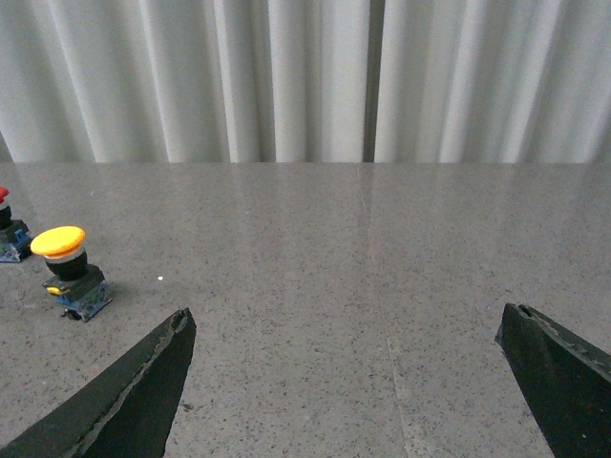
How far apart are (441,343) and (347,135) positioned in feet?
1.473

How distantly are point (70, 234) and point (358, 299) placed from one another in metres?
0.251

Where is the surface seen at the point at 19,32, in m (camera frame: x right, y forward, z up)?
(-0.473, 0.624, 0.332)

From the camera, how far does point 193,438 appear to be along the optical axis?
0.239 meters

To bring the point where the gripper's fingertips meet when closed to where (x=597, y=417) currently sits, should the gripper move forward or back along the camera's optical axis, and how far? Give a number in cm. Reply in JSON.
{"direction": "back", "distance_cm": 2.8}

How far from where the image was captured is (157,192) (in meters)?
0.572

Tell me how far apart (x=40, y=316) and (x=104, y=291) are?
0.061 metres

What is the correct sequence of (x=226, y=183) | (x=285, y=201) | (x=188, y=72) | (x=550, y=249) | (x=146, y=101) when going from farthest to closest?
1. (x=146, y=101)
2. (x=188, y=72)
3. (x=226, y=183)
4. (x=285, y=201)
5. (x=550, y=249)

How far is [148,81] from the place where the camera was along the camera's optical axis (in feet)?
2.145

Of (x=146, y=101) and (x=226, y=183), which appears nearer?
(x=226, y=183)

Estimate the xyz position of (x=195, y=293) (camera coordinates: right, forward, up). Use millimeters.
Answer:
(-106, 363, -57)

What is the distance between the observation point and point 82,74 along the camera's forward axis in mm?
626

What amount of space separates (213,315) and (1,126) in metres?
0.627

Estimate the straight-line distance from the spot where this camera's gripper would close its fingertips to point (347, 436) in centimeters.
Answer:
17.5

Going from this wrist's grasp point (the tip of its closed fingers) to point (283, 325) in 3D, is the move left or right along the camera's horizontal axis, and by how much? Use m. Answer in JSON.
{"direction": "left", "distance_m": 0.027}

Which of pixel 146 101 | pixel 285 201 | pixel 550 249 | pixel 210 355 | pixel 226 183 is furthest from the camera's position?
pixel 146 101

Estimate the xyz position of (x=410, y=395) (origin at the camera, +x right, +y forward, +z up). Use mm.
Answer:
(73, 263, -113)

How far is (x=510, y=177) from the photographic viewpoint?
0.605 meters

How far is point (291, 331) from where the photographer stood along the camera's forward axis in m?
0.318

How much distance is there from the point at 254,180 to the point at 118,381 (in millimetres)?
549

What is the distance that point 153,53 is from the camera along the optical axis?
607 millimetres

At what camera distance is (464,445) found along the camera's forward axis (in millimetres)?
233

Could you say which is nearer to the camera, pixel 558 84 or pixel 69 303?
pixel 69 303

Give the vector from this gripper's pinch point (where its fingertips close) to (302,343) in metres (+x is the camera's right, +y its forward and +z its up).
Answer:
(-0.011, 0.207, -0.066)

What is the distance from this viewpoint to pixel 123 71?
657 mm

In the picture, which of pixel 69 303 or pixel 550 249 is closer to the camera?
pixel 69 303

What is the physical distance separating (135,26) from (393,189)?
1.621ft
